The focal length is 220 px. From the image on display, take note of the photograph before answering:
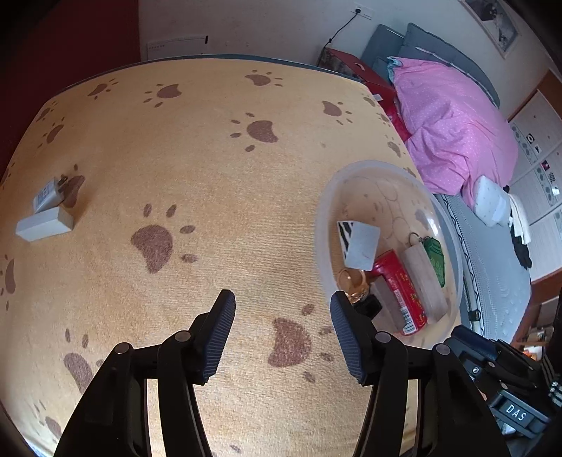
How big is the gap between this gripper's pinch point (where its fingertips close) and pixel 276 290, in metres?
0.054

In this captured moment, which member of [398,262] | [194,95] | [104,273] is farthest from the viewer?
[194,95]

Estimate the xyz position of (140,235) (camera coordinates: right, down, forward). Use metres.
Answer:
(-0.128, -0.003, 0.167)

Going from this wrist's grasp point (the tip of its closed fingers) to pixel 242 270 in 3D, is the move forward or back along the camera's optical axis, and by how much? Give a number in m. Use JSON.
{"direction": "forward", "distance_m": 0.052}

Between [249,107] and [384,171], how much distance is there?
0.196 meters

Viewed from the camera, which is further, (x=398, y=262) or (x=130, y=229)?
(x=398, y=262)

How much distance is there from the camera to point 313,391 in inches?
6.23

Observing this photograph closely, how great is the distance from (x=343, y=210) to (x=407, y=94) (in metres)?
1.279

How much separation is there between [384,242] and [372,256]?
60 millimetres

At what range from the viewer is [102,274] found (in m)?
0.145

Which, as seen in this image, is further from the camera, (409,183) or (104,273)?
(409,183)

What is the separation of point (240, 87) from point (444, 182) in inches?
41.44

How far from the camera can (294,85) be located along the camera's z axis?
0.995 feet

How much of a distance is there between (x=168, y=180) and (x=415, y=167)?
37.4 cm

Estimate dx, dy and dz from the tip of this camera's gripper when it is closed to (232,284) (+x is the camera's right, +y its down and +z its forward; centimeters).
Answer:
(-4.1, 0.4, 4.5)

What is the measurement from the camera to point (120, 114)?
0.202m

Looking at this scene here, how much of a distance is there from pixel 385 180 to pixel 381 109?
8.75 inches

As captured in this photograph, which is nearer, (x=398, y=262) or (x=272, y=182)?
(x=398, y=262)

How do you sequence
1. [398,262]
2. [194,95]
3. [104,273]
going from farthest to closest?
1. [194,95]
2. [398,262]
3. [104,273]

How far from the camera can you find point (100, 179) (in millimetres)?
170

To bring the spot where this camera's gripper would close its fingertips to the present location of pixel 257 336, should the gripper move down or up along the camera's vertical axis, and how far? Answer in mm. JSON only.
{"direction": "down", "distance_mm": 47}

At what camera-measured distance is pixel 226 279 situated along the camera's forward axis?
176mm

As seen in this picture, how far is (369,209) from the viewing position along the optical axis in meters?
0.243

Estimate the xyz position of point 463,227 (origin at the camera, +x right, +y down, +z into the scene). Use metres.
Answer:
(0.949, -0.055, 0.832)

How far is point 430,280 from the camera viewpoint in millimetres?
194

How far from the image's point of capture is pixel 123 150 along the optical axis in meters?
0.188

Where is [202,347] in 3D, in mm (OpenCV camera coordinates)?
(-30, 41, 71)
